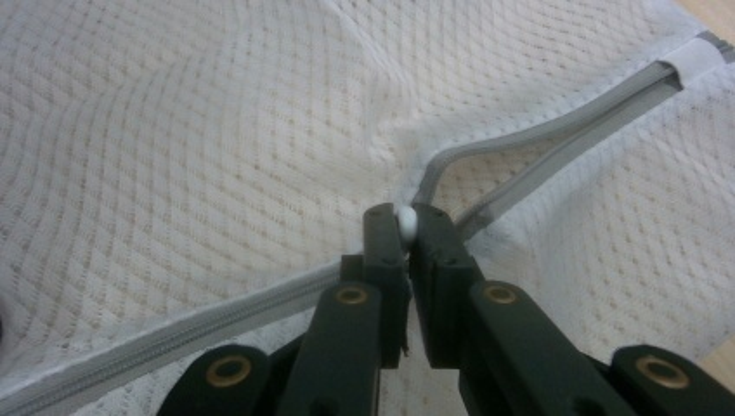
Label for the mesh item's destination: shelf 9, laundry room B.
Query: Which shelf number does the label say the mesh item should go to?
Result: The label says it should go to shelf 9.
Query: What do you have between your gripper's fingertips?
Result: There is a small white piece, which looks like a zipper pull, between my fingertips.
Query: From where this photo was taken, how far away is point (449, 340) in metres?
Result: Point (449, 340) sits about 0.076 metres away.
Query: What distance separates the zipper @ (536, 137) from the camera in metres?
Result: I'd say 0.145 metres.
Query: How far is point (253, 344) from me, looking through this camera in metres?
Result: 0.102 metres from the camera.
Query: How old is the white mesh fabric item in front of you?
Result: I can't tell how old the mesh item is from a photo.
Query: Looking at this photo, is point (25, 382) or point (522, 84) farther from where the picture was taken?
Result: That's point (522, 84).
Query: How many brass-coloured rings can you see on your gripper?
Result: Four
